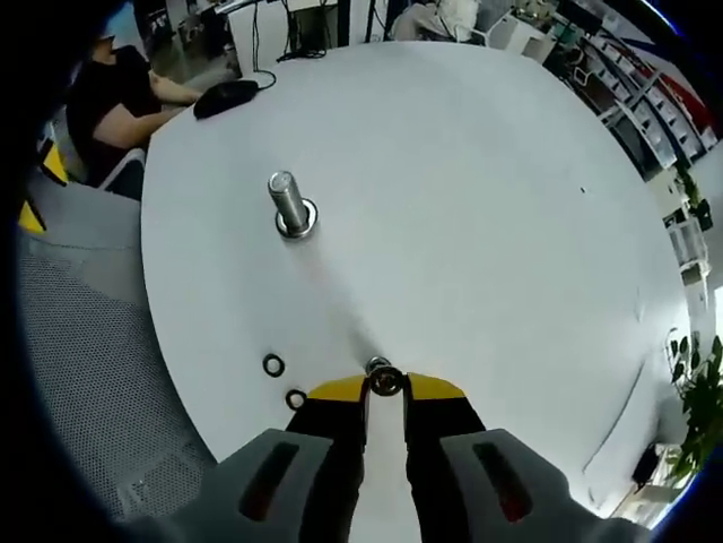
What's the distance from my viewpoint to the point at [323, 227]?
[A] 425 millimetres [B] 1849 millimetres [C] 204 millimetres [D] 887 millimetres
[C]
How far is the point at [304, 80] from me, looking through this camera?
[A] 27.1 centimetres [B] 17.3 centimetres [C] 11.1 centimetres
[A]
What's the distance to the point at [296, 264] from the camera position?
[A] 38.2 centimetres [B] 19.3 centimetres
[B]
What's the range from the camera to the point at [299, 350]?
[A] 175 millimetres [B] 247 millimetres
[A]
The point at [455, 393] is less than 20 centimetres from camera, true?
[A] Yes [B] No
[A]
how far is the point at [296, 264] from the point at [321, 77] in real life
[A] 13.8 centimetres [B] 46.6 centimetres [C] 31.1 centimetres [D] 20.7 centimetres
[C]
